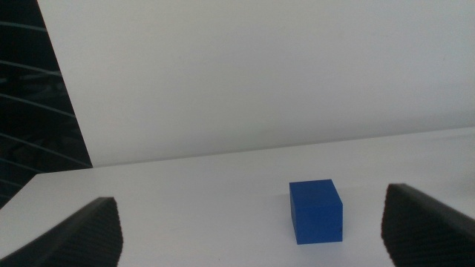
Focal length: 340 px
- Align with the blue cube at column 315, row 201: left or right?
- right
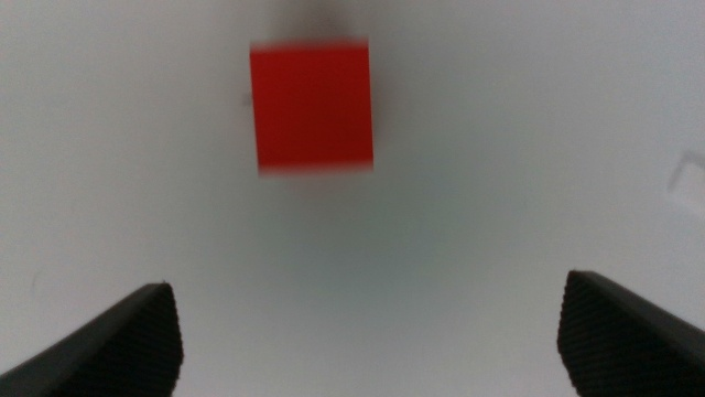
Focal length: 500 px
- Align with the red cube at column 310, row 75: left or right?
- left
